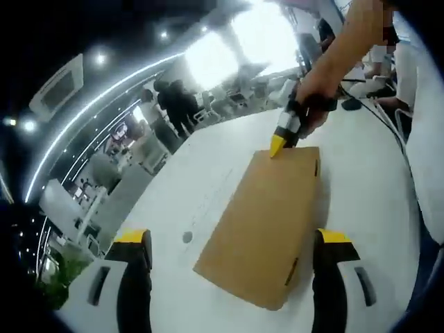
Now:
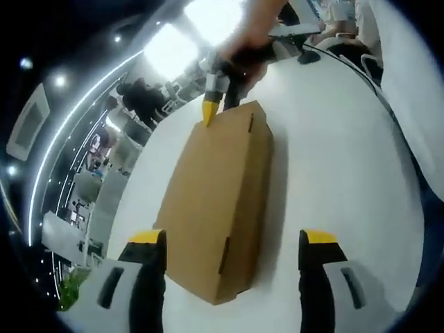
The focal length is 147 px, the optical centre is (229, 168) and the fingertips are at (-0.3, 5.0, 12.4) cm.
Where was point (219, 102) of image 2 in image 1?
[287, 139]
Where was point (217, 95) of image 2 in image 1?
[286, 132]
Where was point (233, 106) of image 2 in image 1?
[293, 144]
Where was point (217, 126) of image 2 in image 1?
[283, 161]
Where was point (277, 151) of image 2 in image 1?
[321, 187]
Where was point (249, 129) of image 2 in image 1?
[315, 173]
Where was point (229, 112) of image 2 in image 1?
[294, 151]
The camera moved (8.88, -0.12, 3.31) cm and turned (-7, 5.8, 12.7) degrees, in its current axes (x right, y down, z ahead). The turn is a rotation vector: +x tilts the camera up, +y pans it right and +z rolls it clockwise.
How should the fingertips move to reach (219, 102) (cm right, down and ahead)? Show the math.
Match in image 1: (287, 139)
Lens distortion: too large to triangulate
Depth by eye ≈ 25.3 cm
Right of the camera ≈ -1.8 cm
Down from the camera ≈ -12.3 cm
Offset = (right, down, depth) - fingertips = (-1.8, -12.3, 25.3) - (-0.3, 5.0, 12.4) = (-1.5, -17.3, 12.9) cm
Between the fingers? no
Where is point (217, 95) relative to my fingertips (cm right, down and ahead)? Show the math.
Match in image 1: (286, 132)
Lens distortion: too large to triangulate
Depth by eye ≈ 24.2 cm
Right of the camera ≈ -2.2 cm
Down from the camera ≈ -13.3 cm
Offset = (right, down, depth) - fingertips = (-2.2, -13.3, 24.2) - (-0.3, 5.0, 12.4) = (-1.9, -18.3, 11.8) cm
Between the fingers? no
